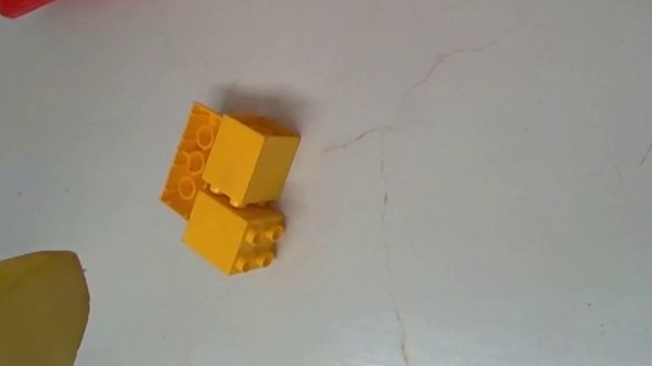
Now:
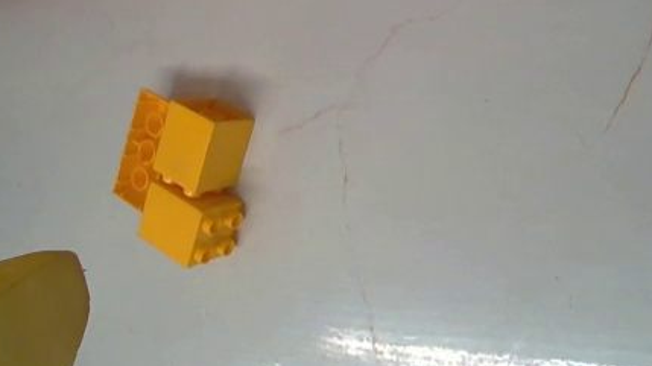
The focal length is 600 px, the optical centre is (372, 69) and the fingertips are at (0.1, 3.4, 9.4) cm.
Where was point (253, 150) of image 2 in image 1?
[297, 166]
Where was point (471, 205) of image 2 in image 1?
[506, 230]
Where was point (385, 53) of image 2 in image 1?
[430, 81]
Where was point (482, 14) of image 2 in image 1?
[525, 48]
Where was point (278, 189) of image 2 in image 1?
[319, 205]
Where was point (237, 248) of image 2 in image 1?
[276, 260]
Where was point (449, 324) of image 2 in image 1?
[478, 345]
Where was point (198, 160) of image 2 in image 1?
[247, 171]
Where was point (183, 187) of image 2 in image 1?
[230, 197]
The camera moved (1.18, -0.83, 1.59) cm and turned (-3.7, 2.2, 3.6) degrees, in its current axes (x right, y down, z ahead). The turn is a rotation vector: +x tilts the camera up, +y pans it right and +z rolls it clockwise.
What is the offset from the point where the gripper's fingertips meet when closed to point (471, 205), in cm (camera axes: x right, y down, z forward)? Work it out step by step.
In image 1: (506, 230)
Lens distortion: small
With the camera's turn undone = (506, 230) rotated by (3.7, -2.2, -3.6) degrees = (489, 180)
Shift in y = 180 - 205 = -25 px
Pixels from centre = 180 - 69 = 111 px
Depth = (focal length * move down - pixels from centre * move ahead) / shift = (600 * (-0.83) - 111 * 1.59) / (-25) = (-498 - 176.49) / (-25) = -674.49 / (-25) = 27.0 cm
Right of the camera = (x - centre x) * depth / focal length = (471 - 372) * 27.0 / 600 = 4.5 cm
Down from the camera = (y - centre y) * depth / focal length = (205 - 69) * 27.0 / 600 = 6.1 cm
Offset = (right, down, depth) - fingertips = (4.5, 6.1, 27.0) - (0.1, 3.4, 9.4) = (4.4, 2.7, 17.6) cm
Between the fingers? no
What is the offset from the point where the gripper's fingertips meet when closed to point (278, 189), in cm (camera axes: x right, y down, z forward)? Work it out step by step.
In image 1: (319, 205)
Lens distortion: small
With the camera's turn undone = (319, 205) rotated by (3.7, -2.2, -3.6) degrees = (304, 169)
Shift in x = 304 - 278 = 26 px
Pixels from centre = 304 - 372 = -68 px
Depth = (focal length * move right - pixels from centre * move ahead) / shift = (600 * 1.18 - (-68) * 1.59) / 26 = (708 - (-108.12)) / 26 = 816.12 / 26 = 31.4 cm
Right of the camera = (x - centre x) * depth / focal length = (278 - 372) * 31.4 / 600 = -4.9 cm
Down from the camera = (y - centre y) * depth / focal length = (189 - 69) * 31.4 / 600 = 6.3 cm
Offset = (right, down, depth) - fingertips = (-4.9, 6.3, 31.4) - (0.1, 3.4, 9.4) = (-5.0, 2.9, 22.0) cm
Between the fingers? no
